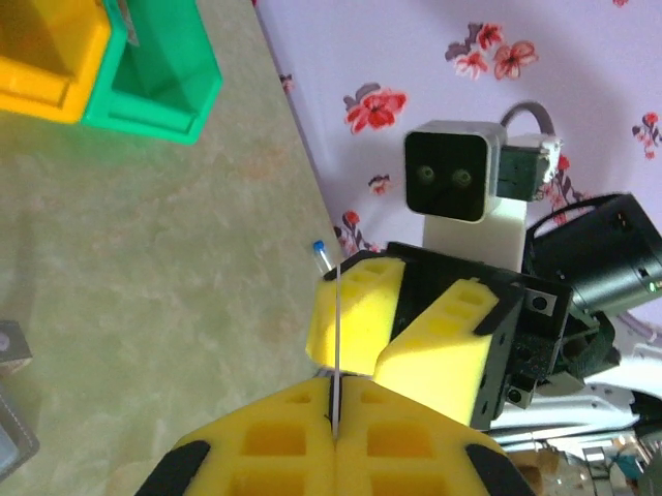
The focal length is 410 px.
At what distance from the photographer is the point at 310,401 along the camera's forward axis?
77mm

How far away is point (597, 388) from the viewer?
40.3 centimetres

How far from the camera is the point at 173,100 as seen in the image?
0.371 metres

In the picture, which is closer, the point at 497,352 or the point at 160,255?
the point at 497,352

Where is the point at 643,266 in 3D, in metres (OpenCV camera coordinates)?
(0.164, 0.010, 0.211)

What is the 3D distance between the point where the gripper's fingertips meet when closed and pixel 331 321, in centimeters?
5.3

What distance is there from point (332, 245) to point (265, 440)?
646 mm

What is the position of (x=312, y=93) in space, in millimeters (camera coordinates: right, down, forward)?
(-35, -296, 778)

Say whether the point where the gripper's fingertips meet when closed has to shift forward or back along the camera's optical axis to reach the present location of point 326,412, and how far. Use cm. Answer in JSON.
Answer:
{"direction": "back", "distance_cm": 2.3}

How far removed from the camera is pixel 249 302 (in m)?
0.436

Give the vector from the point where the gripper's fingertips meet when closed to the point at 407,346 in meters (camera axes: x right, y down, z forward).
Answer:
(0.024, 0.002, 0.036)

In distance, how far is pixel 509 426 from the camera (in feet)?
1.396

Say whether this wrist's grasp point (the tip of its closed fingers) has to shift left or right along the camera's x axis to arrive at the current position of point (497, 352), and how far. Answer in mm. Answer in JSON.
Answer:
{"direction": "right", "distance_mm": 58}

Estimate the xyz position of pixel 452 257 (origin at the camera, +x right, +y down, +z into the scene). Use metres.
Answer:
(0.058, 0.005, 0.194)

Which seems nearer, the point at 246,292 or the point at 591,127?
the point at 246,292

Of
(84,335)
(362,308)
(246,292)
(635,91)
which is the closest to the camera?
(362,308)

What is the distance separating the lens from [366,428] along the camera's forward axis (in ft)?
0.224

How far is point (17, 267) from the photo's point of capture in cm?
23.6

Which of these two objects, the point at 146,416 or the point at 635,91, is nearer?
the point at 146,416

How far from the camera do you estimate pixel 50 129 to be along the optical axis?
0.283 meters

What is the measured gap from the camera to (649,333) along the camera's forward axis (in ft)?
1.137

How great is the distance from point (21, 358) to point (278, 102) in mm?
572

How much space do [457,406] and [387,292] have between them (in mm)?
58

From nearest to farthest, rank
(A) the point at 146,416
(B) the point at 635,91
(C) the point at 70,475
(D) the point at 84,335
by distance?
(C) the point at 70,475 → (D) the point at 84,335 → (A) the point at 146,416 → (B) the point at 635,91

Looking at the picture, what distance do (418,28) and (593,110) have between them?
319 mm

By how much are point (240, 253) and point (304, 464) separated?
40.5 centimetres

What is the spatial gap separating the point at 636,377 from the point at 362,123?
22.75 inches
